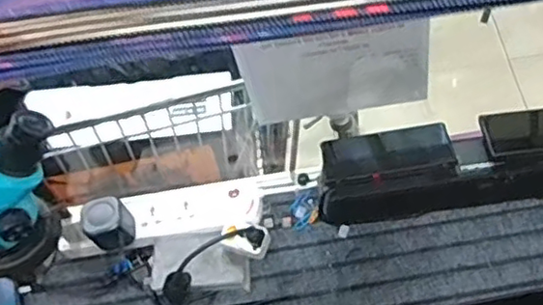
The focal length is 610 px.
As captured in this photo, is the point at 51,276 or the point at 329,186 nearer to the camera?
the point at 329,186

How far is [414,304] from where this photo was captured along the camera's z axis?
0.746 meters

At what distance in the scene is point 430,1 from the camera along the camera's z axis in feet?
1.026

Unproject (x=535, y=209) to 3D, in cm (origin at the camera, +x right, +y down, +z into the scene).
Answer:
(36.0, 7.9, 78.3)

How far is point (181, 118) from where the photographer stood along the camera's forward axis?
860mm

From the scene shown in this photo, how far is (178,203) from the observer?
0.873 meters

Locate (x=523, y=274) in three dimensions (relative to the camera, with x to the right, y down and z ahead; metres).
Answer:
(0.321, 0.157, 0.736)

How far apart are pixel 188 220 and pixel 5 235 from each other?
0.253m

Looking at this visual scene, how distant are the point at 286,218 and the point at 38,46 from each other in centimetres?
55.1

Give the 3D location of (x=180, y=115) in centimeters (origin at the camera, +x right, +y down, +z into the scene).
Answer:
(-11.9, -5.0, 85.8)

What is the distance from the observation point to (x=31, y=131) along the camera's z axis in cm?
61.5

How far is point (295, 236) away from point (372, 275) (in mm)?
120

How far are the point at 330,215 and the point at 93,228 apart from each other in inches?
11.85

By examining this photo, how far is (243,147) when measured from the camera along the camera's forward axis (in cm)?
91.8

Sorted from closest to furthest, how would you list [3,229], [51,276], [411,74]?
[3,229] → [411,74] → [51,276]

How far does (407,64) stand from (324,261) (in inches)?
11.12

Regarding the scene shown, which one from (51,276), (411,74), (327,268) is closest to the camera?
(411,74)

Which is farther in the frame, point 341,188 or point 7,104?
point 341,188

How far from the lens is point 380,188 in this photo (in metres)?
0.772

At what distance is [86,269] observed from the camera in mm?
880

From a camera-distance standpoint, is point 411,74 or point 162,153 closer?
point 411,74

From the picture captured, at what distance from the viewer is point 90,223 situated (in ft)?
2.690

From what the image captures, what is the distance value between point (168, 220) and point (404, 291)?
0.331m
